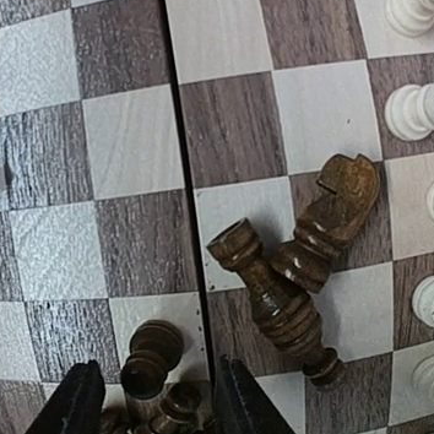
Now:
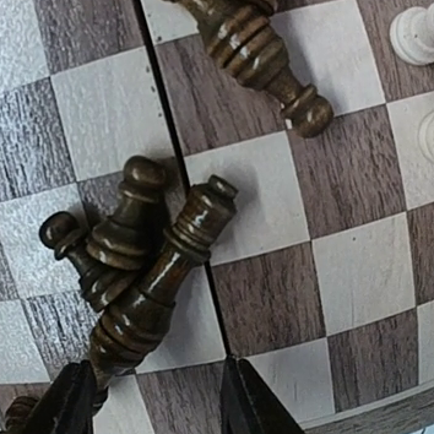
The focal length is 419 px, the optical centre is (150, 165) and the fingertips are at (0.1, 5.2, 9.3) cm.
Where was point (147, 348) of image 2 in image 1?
out of view
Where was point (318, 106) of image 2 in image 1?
[335, 375]
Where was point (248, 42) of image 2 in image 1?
[291, 331]
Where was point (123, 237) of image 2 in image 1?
out of view
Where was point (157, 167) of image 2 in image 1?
[194, 396]
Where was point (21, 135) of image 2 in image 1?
[76, 339]
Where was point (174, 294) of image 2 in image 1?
out of view
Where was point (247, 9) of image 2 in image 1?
[296, 301]
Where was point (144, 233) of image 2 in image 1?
out of view
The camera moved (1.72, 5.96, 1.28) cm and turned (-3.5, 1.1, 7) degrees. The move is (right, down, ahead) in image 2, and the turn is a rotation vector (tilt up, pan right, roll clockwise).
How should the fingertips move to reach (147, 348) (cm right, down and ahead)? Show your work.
Match in image 1: out of view, so can't triangulate
Depth: about 10.2 cm
Right of the camera: about -0.1 cm
Down from the camera: about 4.8 cm
Offset = (right, down, depth) - fingertips = (-0.1, 4.8, 10.2) - (0.1, 5.2, 9.3) = (-0.2, -0.4, 0.9) cm
Between the fingers? maybe
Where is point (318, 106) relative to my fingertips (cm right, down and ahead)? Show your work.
Match in image 1: (335, 375)
Lens distortion: too large to triangulate
Depth: about 9.1 cm
Right of the camera: about 3.9 cm
Down from the camera: about -1.4 cm
Offset = (right, down, depth) - fingertips = (3.9, -1.4, 9.1) - (0.1, 5.2, 9.3) = (3.8, -6.6, -0.2) cm
Between the fingers? no
